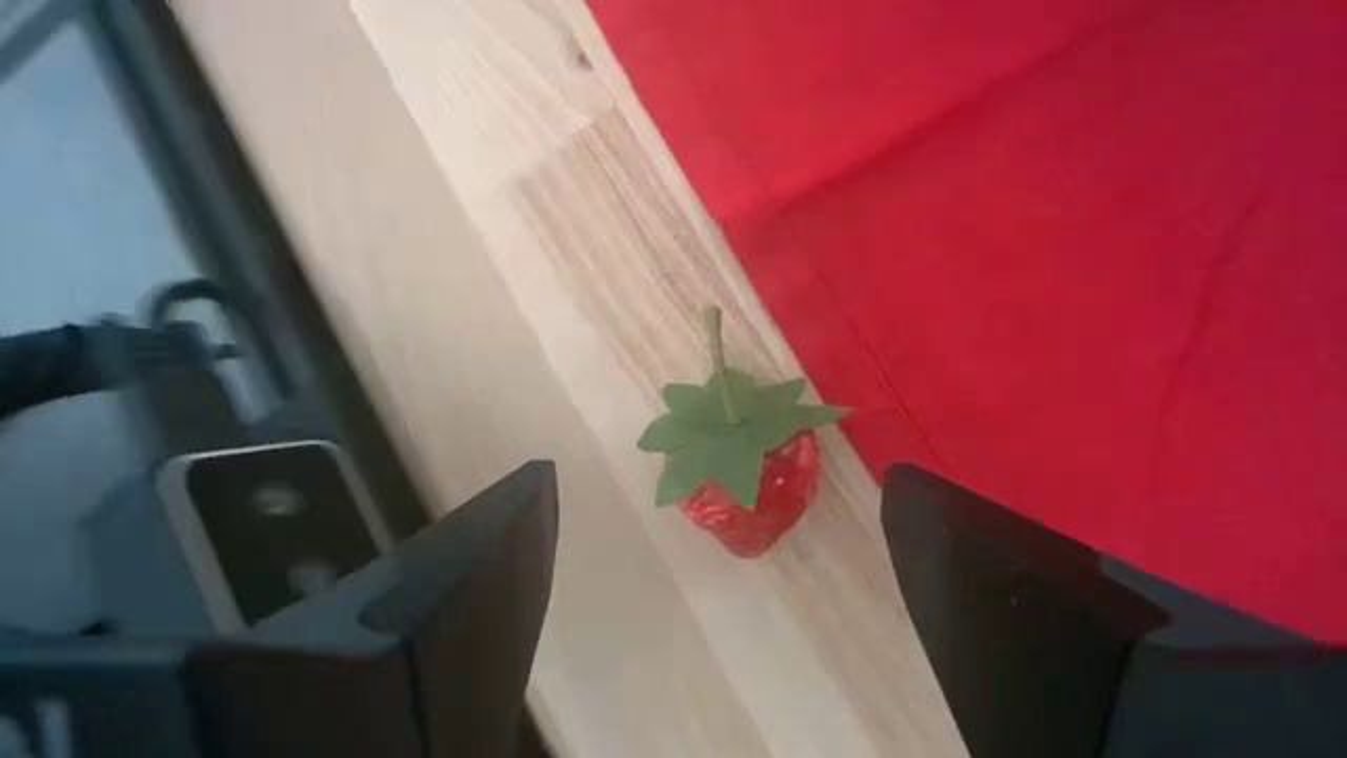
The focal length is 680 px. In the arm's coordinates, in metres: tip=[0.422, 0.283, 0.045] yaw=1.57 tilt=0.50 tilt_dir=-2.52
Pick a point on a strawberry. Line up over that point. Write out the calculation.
Strawberry: pixel (731, 434)
Where the gripper would land: (760, 477)
Gap right in the picture ~ -0.006 m
Gap up in the picture ~ 0.008 m
Picture right, in the arm's axes = (cos(yaw), sin(yaw)) = (cos(1.57), sin(1.57)) = (0.001, 1.000)
Picture up, in the arm's axes = (-sin(yaw), cos(yaw)) = (-1.000, 0.001)
Move = gap right * picture right + gap up * picture up = -0.006 * (0.001, 1.000) + 0.008 * (-1.000, 0.001) = (-0.008, -0.006) m
Target = tip + move = (0.422, 0.283) + (-0.008, -0.006) = (0.414, 0.277) m
Length of the move = sqrt((-0.008)**2 + (-0.006)**2) = 0.010 m
Lined up already (within 0.02 m)? 0.010 < 0.02, so yes
